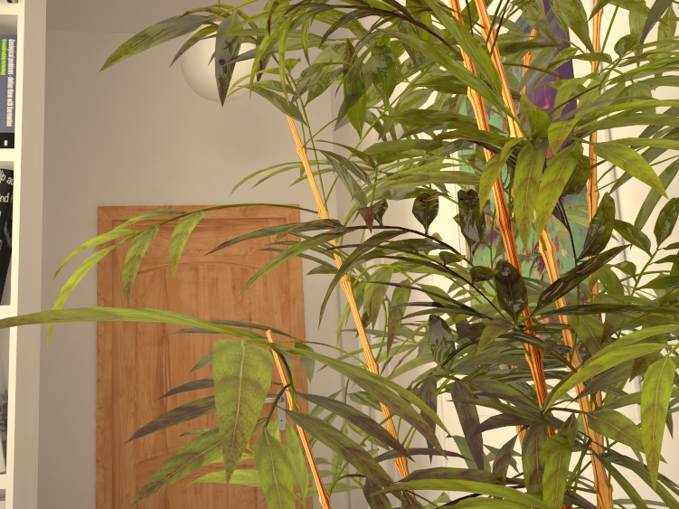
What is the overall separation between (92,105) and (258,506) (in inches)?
79.3

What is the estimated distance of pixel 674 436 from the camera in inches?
43.4

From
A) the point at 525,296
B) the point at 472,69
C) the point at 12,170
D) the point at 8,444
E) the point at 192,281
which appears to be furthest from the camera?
the point at 192,281

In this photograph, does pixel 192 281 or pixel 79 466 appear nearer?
pixel 79 466

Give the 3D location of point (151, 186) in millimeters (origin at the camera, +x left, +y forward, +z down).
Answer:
(882, 3823, -320)

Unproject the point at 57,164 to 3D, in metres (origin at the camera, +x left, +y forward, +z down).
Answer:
(1.30, 3.77, -0.41)

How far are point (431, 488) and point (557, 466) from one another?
0.09 metres

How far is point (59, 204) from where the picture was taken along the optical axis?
3740 mm

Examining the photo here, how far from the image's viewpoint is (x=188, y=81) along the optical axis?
9.09 feet

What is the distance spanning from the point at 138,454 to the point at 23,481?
185 cm

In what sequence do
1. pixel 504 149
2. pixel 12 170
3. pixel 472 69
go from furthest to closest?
pixel 12 170 → pixel 472 69 → pixel 504 149

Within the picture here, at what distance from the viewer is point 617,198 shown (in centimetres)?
124

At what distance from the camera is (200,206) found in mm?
3829

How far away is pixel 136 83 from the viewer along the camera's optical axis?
3902 mm

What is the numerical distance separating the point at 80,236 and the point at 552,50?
3222 millimetres

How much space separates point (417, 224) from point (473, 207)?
6.70 ft

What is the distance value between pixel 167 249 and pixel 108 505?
1153 mm

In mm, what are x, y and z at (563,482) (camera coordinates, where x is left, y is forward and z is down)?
(-122, 432, 124)

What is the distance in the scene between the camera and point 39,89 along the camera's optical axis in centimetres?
207

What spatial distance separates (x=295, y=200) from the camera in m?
3.92

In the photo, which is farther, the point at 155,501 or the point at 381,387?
the point at 155,501

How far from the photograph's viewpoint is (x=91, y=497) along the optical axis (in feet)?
11.6

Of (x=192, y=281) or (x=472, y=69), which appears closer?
(x=472, y=69)
